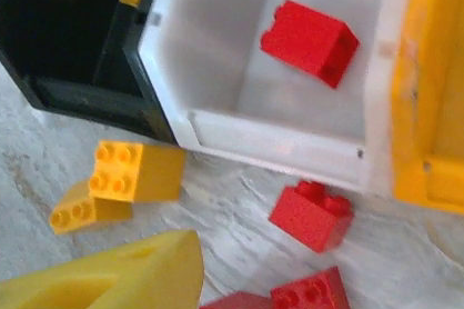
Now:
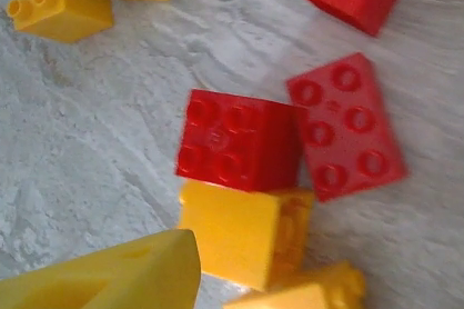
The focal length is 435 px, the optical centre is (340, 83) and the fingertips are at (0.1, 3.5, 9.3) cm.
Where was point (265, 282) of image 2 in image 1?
out of view
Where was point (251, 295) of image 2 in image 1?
out of view
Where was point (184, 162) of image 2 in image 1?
out of view
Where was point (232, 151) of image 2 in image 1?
out of view
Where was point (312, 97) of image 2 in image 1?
[290, 307]
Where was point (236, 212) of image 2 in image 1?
out of view
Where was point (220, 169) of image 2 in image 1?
out of view
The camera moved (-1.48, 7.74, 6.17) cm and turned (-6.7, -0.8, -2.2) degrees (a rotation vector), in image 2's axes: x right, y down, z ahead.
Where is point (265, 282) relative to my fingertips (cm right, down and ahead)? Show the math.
In image 1: out of view, so can't triangulate
Depth ≈ 14.4 cm
Right of the camera = (x - centre x) × depth / focal length = (265 - 340) × 14.4 / 435 = -2.5 cm
Down from the camera = (y - centre y) × depth / focal length = (282 - 83) × 14.4 / 435 = 6.6 cm
Offset = (right, down, depth) - fingertips = (-2.5, 6.6, 14.4) - (0.1, 3.5, 9.3) = (-2.6, 3.1, 5.1) cm
Between the fingers? no
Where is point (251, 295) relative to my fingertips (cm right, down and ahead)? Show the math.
In image 1: out of view, so can't triangulate
Depth ≈ 14.7 cm
Right of the camera = (x - centre x) × depth / focal length = (251 - 340) × 14.7 / 435 = -3.0 cm
Down from the camera = (y - centre y) × depth / focal length = (295 - 83) × 14.7 / 435 = 7.2 cm
Offset = (right, down, depth) - fingertips = (-3.0, 7.2, 14.7) - (0.1, 3.5, 9.3) = (-3.1, 3.7, 5.4) cm
Between the fingers? no
